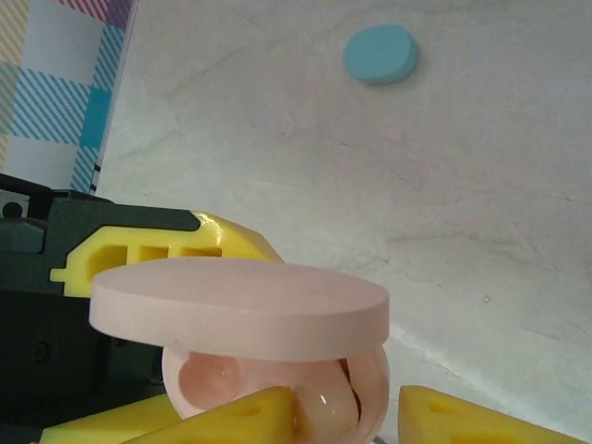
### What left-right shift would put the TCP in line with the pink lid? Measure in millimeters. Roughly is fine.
The lateral shift required before the jaws line up with the pink lid is 17 millimetres left.

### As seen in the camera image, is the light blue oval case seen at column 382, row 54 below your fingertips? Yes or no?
No.

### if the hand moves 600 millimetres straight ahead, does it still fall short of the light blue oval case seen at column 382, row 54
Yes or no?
No

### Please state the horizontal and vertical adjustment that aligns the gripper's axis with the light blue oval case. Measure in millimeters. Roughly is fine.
To point right at the light blue oval case, I need to shift 32 millimetres right and 64 millimetres up.

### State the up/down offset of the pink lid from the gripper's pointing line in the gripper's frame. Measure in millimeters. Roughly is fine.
The up/down offset of the pink lid from the tool axis, in the gripper's own frame, is 36 millimetres up.

